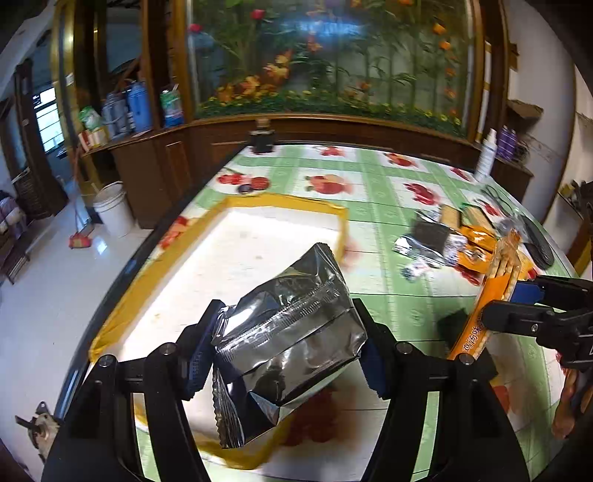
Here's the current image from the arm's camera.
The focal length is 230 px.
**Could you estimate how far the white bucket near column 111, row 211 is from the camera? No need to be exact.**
I'd say 138 centimetres.

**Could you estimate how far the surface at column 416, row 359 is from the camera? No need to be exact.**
I'd say 6 centimetres.

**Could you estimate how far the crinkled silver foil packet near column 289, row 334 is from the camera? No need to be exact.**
I'd say 9 centimetres.

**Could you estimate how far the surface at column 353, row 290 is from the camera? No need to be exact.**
I'd say 24 centimetres.

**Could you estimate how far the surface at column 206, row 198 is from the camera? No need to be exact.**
I'd say 38 centimetres.

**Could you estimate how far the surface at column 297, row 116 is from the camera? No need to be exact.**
I'd say 110 centimetres.

